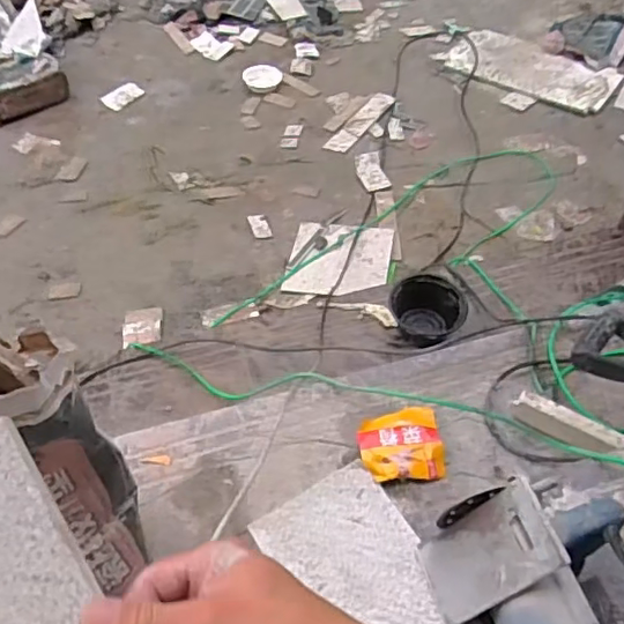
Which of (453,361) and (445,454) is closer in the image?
(445,454)

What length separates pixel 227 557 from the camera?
1.150 ft

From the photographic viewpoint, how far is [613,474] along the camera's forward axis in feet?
2.855

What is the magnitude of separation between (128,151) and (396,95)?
3.353 feet

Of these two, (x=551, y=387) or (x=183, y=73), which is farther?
(x=183, y=73)

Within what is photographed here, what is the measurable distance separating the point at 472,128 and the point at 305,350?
4.371 ft

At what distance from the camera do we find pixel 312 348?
1.453 meters

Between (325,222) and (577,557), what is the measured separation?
4.484ft

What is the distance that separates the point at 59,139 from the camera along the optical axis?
2308 mm

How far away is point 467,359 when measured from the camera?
48.42 inches

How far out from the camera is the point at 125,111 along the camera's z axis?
2.452 m

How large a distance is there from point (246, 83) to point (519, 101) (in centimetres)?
103.0

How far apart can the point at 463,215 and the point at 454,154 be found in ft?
1.115

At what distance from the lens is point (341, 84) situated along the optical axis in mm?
2548

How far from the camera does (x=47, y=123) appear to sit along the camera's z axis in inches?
93.78

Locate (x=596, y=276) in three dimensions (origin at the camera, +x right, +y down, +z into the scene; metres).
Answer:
(0.707, -0.087, 1.643)

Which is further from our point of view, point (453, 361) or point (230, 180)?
point (230, 180)

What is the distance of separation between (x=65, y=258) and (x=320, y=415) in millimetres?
1149

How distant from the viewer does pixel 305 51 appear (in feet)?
8.937

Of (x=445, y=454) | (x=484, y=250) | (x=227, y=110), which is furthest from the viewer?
(x=227, y=110)

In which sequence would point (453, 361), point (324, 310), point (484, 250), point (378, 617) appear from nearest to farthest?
point (378, 617), point (453, 361), point (324, 310), point (484, 250)

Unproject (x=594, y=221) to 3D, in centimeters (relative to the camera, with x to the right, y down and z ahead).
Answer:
(87.1, -27.9, 204.0)

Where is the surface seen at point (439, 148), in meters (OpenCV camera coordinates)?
(0.447, -0.573, 2.319)
